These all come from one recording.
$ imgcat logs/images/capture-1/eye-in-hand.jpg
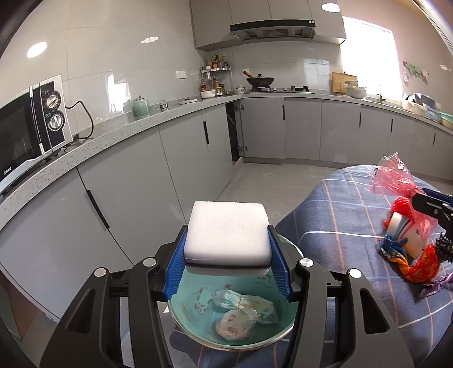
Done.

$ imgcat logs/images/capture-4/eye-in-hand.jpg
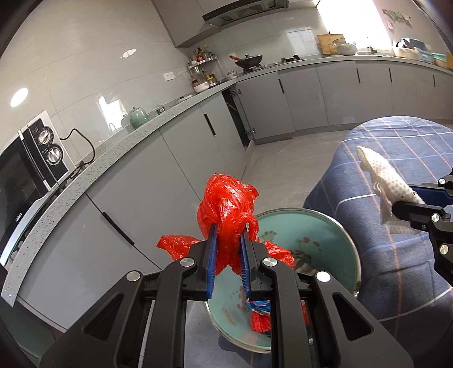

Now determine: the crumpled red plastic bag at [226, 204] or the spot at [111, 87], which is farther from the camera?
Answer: the spot at [111, 87]
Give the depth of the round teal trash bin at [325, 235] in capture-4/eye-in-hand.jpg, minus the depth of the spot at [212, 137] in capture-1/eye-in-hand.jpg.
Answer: -90.1 centimeters
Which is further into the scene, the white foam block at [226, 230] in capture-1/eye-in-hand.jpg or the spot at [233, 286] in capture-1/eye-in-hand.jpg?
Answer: the spot at [233, 286] in capture-1/eye-in-hand.jpg
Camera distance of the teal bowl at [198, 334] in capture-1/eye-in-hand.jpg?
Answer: approximately 17.3 centimeters
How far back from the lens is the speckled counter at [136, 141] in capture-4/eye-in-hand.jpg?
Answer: approximately 52.1 centimeters
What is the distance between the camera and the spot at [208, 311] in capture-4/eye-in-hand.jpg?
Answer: approximately 18.5 centimeters
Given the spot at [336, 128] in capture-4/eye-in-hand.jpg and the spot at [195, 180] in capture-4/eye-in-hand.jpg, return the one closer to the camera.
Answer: the spot at [195, 180] in capture-4/eye-in-hand.jpg
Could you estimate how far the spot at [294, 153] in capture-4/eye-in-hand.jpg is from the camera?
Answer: approximately 150.8 centimeters
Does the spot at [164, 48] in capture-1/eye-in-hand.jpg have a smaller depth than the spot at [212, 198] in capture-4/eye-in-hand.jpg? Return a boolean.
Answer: false
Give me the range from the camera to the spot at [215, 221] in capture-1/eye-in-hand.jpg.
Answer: approximately 11.8 centimeters
